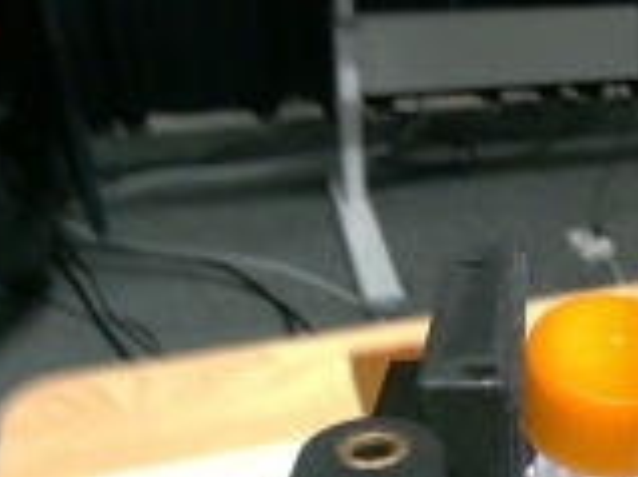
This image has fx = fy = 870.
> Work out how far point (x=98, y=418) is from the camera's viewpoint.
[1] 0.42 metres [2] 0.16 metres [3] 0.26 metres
[1] 0.42 metres
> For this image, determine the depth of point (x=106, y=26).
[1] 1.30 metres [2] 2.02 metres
[2] 2.02 metres
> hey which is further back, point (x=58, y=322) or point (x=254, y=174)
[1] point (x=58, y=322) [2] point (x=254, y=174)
[2] point (x=254, y=174)
